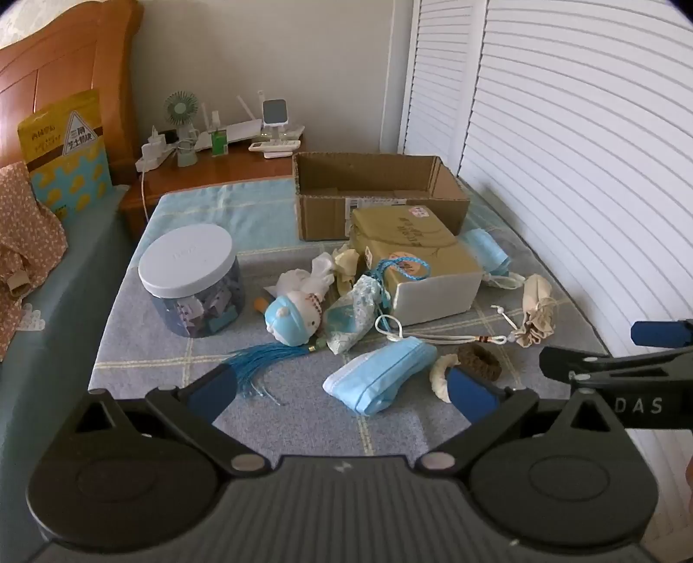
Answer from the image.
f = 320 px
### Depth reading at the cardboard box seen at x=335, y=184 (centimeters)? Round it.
49 centimetres

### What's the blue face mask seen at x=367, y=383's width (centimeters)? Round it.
4 centimetres

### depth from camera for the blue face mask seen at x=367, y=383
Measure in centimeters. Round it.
23 centimetres

